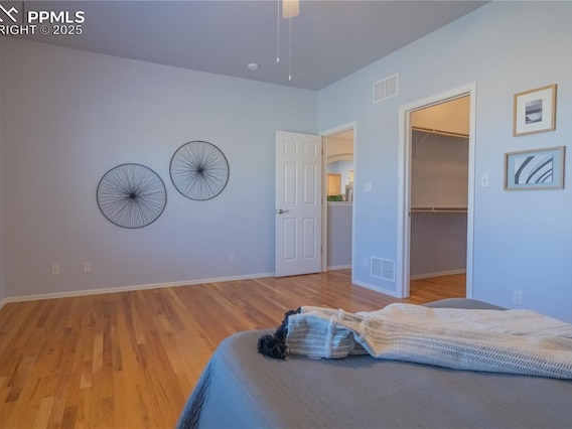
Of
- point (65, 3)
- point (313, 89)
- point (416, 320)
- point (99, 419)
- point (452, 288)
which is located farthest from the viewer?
point (313, 89)

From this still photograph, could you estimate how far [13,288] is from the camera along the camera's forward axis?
11.1 ft

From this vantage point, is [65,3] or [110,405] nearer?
[110,405]

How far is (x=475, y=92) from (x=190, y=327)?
329 centimetres

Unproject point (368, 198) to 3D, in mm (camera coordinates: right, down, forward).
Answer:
(1044, -199, 4088)

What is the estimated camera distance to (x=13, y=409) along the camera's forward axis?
161cm

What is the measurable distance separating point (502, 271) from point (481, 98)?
153cm

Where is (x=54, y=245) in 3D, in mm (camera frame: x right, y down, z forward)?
(-2606, 346, 3556)

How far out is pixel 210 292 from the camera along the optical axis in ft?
12.6

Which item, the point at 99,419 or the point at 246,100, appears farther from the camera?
the point at 246,100

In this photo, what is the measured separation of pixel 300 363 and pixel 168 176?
11.8ft

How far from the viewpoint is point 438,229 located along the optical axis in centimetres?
480

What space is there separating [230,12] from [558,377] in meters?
3.31

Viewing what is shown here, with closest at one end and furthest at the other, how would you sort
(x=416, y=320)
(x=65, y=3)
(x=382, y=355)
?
1. (x=382, y=355)
2. (x=416, y=320)
3. (x=65, y=3)

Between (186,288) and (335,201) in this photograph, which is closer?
(186,288)

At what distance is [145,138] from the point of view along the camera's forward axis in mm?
3954

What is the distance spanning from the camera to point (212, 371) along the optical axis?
1.06 meters

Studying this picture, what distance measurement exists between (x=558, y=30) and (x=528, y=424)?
2.86 m

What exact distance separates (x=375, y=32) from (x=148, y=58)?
2.64 m

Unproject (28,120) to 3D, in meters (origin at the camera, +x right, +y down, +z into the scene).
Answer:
(-2.79, -1.02, 3.42)

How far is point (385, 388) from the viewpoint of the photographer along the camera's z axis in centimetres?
85

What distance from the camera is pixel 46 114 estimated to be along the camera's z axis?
11.4ft

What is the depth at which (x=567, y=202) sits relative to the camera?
7.61ft
